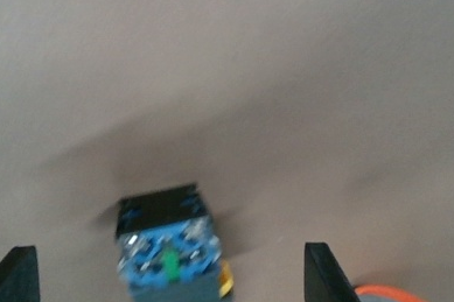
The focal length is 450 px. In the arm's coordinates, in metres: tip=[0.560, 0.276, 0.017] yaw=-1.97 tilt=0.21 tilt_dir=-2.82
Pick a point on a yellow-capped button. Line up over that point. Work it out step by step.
Yellow-capped button: at (172, 257)
Where the gripper would land: (173, 255)
Error right in the picture ~ -0.001 m
Error up in the picture ~ 0.002 m
Picture right, in the arm's axes = (cos(yaw), sin(yaw)) = (cos(-1.97), sin(-1.97)) = (-0.389, -0.921)
Picture up, in the arm's axes = (-sin(yaw), cos(yaw)) = (0.921, -0.389)
Move = error right * picture right + error up * picture up = -0.001 * (-0.389, -0.921) + 0.002 * (0.921, -0.389) = (0.002, 0.000) m
Goal = tip + move = (0.560, 0.276) + (0.002, 0.000) = (0.562, 0.276) m
Distance to move = sqrt(0.002**2 + 0.000**2) = 0.002 m
Lined up to begin with (within 0.02 m)? 0.002 < 0.02, so yes
